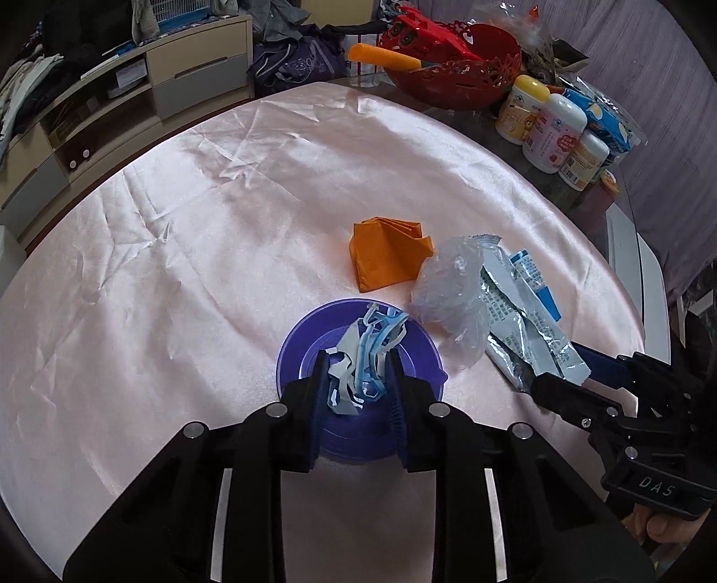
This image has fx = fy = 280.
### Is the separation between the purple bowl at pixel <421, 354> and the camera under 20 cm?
yes

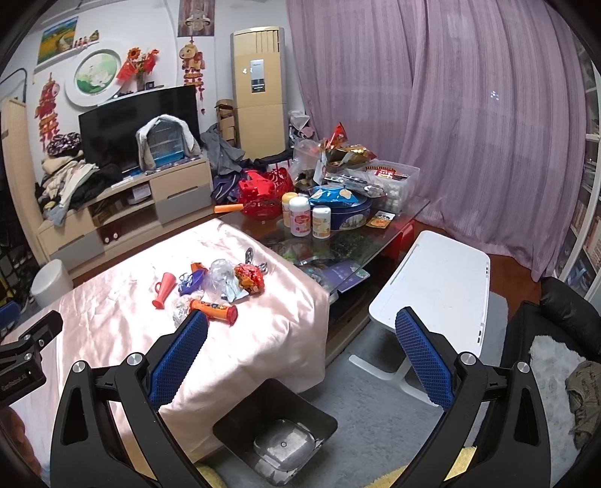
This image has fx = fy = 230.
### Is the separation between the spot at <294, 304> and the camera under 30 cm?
no

